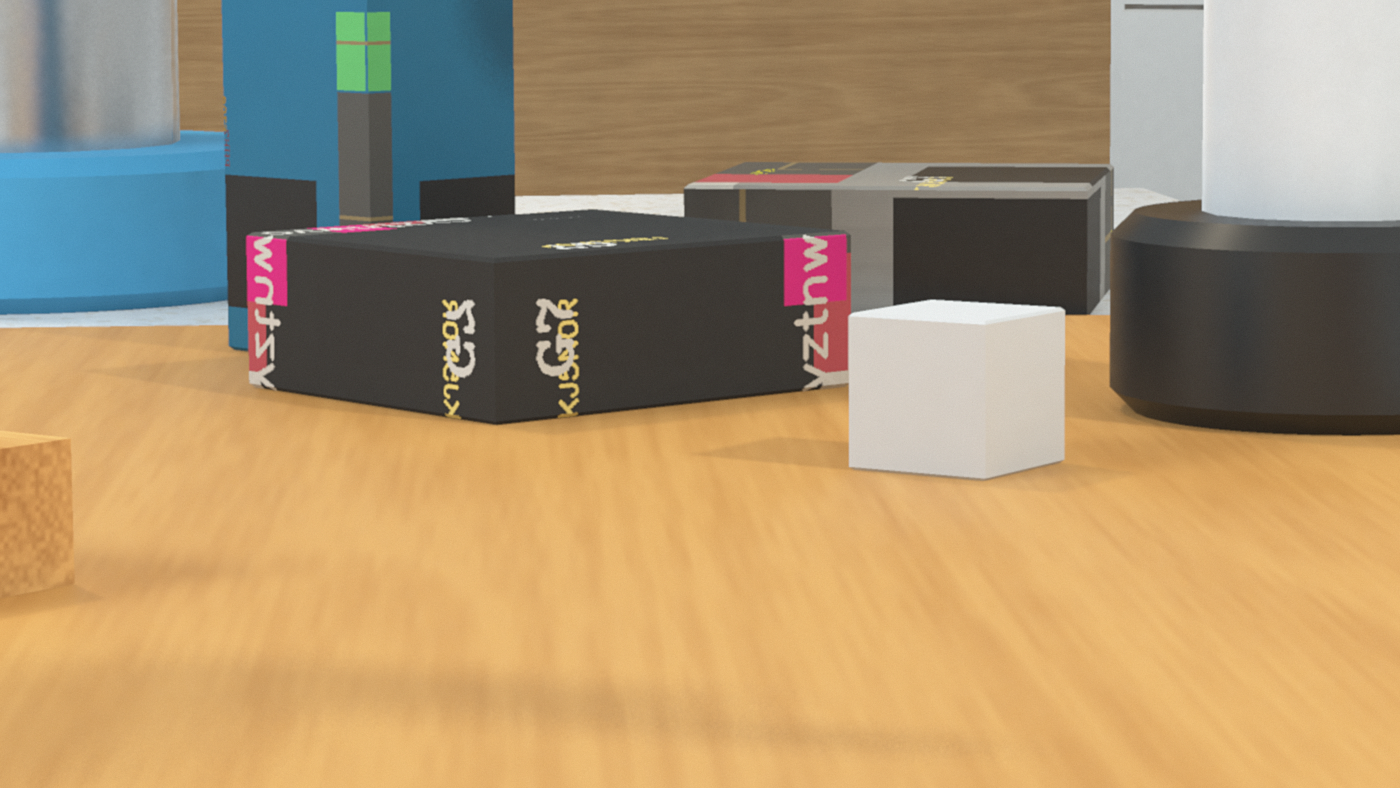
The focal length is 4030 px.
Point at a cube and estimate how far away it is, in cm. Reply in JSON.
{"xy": [956, 389], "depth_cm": 62.4}
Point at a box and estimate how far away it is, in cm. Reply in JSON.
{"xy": [939, 226], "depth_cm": 87.9}
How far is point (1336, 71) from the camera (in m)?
0.679
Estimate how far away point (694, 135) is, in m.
3.244
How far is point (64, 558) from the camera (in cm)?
53.3
